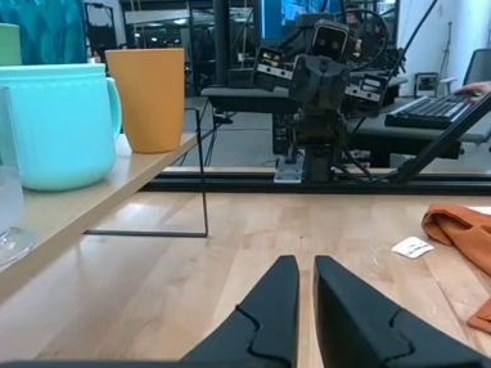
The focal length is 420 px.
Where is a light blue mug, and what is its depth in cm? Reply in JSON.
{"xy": [66, 106], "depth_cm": 28.8}
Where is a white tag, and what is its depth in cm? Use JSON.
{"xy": [411, 247], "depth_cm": 53.9}
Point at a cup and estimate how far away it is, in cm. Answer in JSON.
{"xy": [145, 70], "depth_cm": 39.5}
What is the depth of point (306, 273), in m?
0.486
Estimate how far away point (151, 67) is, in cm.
39.5
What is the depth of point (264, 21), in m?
1.108
